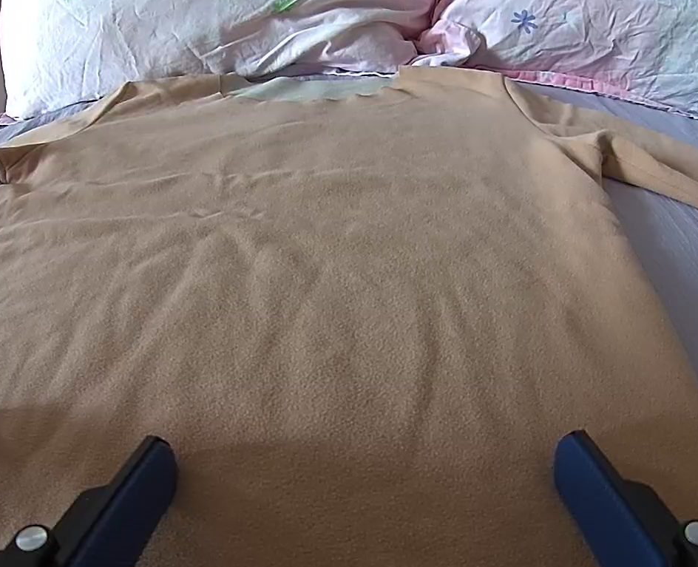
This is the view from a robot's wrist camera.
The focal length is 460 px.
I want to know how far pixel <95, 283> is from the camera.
~0.174 metres.
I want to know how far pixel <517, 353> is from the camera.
~0.139 metres.
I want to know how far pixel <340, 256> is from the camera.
~0.181 metres.
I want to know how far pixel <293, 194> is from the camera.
~0.220 metres.
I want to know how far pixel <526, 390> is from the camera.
~0.127 metres.
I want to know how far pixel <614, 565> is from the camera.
~0.066 metres.
